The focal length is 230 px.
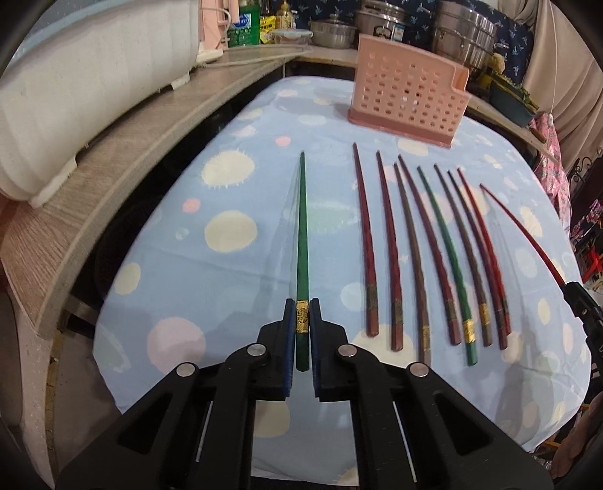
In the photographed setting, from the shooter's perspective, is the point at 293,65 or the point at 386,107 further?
the point at 293,65

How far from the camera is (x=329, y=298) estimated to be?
169 mm

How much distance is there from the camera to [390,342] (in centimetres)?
15.1

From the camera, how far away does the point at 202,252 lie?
18.5 centimetres

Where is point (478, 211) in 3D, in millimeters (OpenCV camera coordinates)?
(221, -42, 228)

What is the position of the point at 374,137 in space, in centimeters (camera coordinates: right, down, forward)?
(10.3, -15.5, 29.9)

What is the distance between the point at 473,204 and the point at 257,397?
1.009 ft

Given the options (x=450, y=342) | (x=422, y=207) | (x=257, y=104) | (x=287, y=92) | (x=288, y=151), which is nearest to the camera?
(x=450, y=342)

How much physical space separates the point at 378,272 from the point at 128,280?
221 millimetres

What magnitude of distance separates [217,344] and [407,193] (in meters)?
0.237

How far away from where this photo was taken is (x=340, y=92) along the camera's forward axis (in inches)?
15.94

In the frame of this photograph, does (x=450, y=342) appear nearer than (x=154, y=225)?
Yes

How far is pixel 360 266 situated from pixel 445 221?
0.397ft

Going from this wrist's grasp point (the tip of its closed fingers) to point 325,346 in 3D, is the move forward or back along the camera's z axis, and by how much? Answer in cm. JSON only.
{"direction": "back", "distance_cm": 5.2}

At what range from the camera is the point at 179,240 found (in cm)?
19.1

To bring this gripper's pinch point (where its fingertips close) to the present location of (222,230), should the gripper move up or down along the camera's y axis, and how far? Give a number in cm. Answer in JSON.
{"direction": "up", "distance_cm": 4.7}

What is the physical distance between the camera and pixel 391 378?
0.063 meters

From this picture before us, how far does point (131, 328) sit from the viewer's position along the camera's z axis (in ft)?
0.465

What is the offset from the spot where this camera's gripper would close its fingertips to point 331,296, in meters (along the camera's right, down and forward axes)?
(0.022, 0.004, 0.039)

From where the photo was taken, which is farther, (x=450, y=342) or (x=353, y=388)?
(x=450, y=342)

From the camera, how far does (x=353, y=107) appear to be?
1.004ft

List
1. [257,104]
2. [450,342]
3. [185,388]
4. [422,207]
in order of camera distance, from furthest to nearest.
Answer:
1. [257,104]
2. [422,207]
3. [450,342]
4. [185,388]

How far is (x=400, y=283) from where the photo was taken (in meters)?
0.174

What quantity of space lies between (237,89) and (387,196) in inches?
10.41

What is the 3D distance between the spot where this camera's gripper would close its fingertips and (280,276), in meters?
0.051

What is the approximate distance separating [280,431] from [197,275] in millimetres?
133

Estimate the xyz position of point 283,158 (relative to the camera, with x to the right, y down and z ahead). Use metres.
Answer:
(-0.022, -0.102, 0.259)
